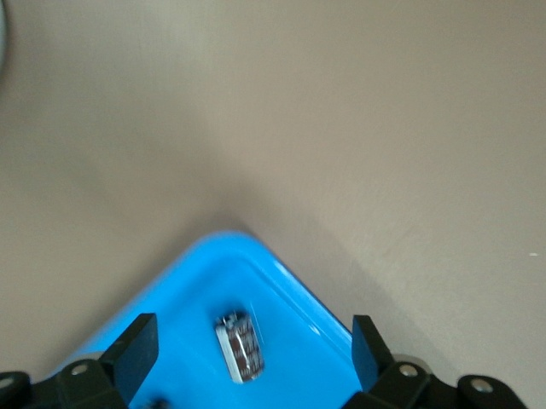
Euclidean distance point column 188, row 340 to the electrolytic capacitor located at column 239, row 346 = 44 mm
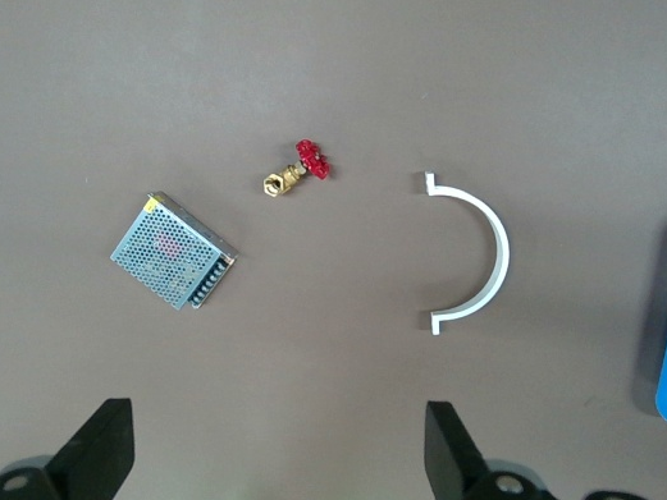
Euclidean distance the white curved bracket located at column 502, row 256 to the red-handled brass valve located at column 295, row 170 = 263 mm
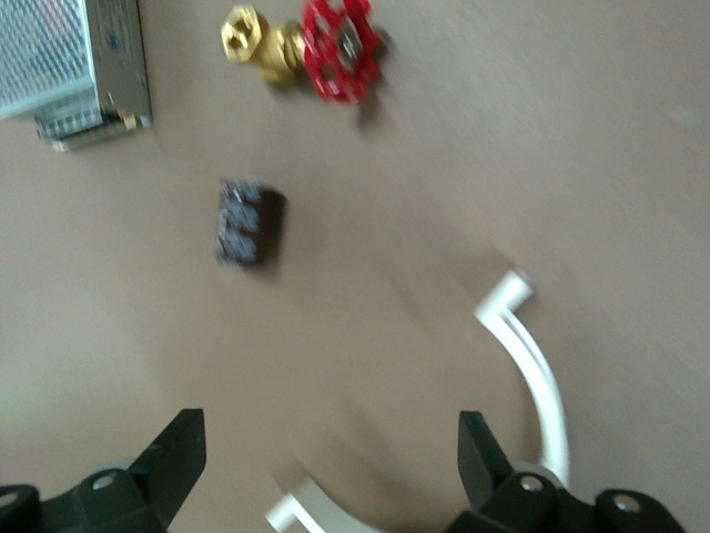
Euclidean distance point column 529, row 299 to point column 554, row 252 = 24 mm
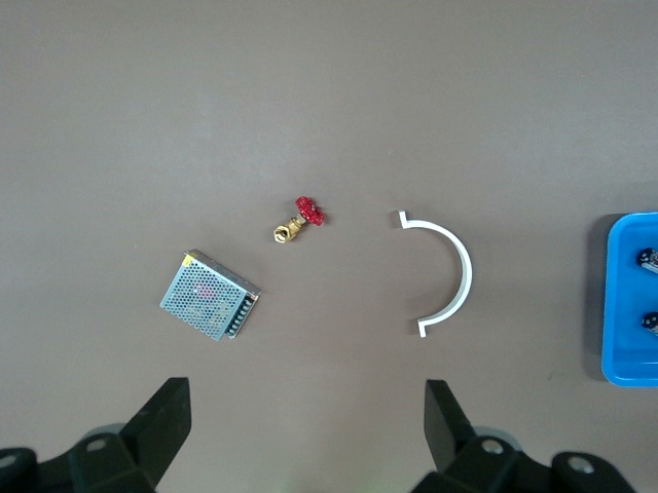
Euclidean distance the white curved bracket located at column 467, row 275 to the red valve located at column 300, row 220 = 263 mm
